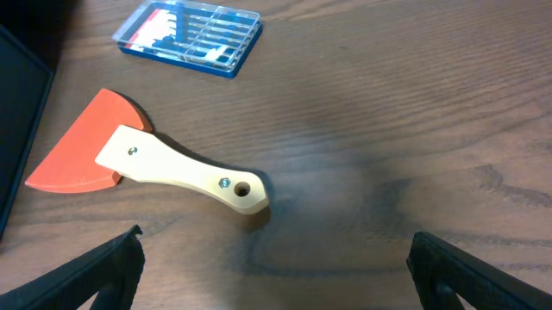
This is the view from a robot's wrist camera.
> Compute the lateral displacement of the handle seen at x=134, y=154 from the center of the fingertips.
left: 101 mm
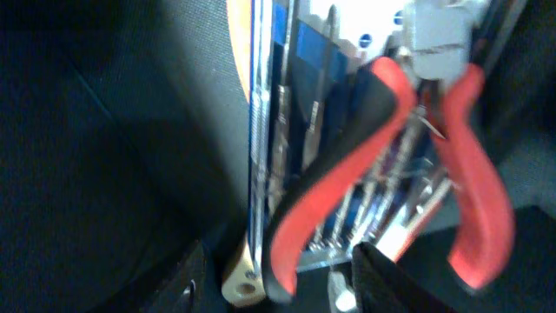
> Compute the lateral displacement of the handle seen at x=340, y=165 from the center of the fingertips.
right: 16 mm
